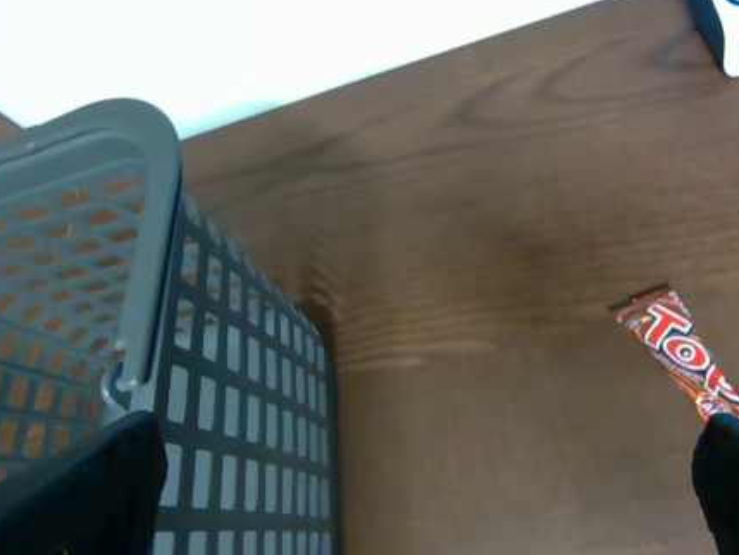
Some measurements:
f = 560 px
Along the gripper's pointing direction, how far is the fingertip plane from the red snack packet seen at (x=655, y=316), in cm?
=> ~28.3 cm
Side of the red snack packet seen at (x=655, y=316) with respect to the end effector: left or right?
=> right
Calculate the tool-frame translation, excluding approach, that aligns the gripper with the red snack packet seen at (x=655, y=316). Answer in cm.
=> right by 17.4 cm, down by 16.0 cm
